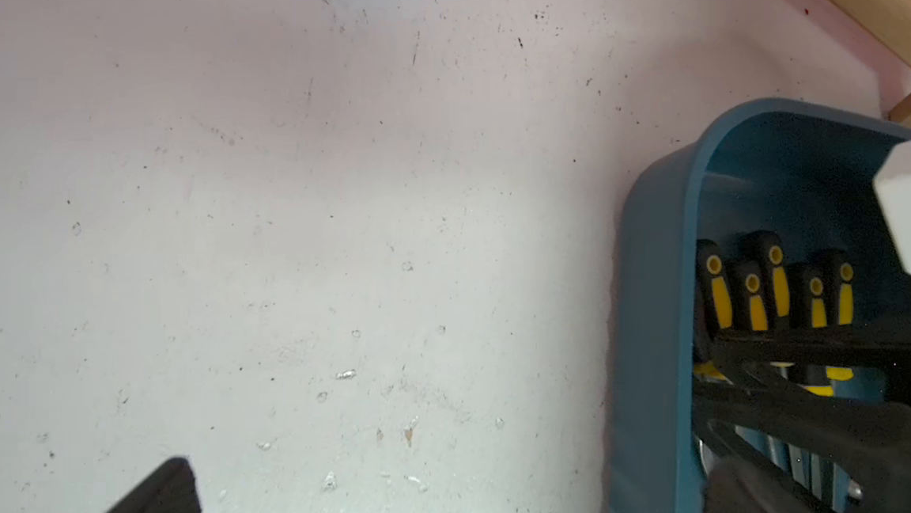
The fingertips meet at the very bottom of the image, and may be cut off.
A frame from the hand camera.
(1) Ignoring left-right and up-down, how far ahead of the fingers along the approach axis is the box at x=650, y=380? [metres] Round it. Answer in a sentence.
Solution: The remaining forward travel before the fingers are even with the box at x=650, y=380 is 0.09 metres.
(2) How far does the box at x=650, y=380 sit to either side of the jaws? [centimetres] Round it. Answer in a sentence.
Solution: The lateral move that lines the hand up with the box at x=650, y=380 is 8 centimetres to the right.
